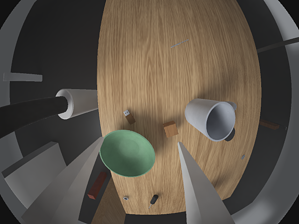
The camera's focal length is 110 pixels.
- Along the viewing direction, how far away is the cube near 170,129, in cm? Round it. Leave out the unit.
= 23
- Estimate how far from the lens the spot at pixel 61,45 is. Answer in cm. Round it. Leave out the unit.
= 100
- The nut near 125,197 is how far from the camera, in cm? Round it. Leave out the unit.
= 30
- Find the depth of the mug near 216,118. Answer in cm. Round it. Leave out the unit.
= 21
